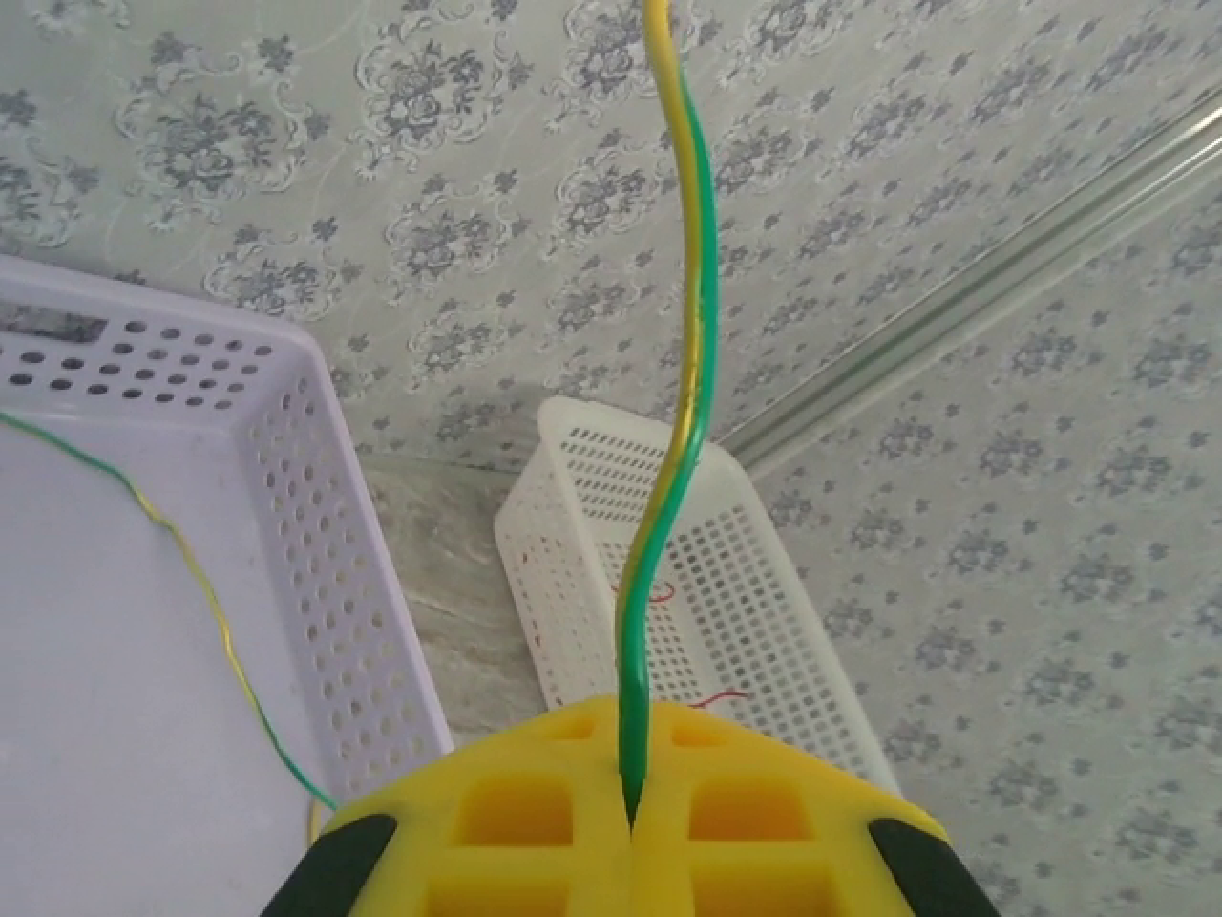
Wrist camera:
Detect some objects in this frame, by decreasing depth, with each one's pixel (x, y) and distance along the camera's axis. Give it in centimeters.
- white plastic basket: [730, 608]; 63.2 cm
- white plastic basket: [138, 774]; 29.6 cm

